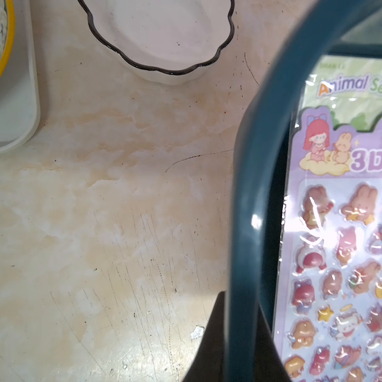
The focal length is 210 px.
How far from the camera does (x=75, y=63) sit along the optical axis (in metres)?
0.230

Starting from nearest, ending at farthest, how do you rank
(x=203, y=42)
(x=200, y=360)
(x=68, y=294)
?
(x=200, y=360)
(x=68, y=294)
(x=203, y=42)

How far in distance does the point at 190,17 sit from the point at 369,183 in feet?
0.807

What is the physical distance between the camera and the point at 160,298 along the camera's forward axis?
22.1 cm

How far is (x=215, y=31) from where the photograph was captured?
0.237 meters

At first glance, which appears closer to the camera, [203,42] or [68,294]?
[68,294]

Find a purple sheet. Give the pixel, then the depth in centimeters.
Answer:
[365,251], 10.0 centimeters

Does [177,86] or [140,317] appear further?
[177,86]

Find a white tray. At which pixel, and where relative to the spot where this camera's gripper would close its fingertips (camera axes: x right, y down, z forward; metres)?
(21, 99), offset (-0.162, -0.122, 0.122)

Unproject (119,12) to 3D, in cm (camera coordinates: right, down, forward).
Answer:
(-6.9, -16.8, 22.8)

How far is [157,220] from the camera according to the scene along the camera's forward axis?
0.226m

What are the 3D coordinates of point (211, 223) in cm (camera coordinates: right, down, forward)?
(2.4, 3.3, 23.1)

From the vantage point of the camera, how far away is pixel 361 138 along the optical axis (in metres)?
0.087

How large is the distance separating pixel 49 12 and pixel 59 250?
0.685 ft

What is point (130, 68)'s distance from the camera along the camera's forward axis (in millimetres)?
232

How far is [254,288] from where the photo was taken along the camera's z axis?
0.187 feet

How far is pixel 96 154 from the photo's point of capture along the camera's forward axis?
0.225 m

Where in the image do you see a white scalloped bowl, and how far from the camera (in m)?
(164,37), 0.233 m

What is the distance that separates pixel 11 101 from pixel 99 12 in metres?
0.108

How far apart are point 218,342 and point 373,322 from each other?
0.109m
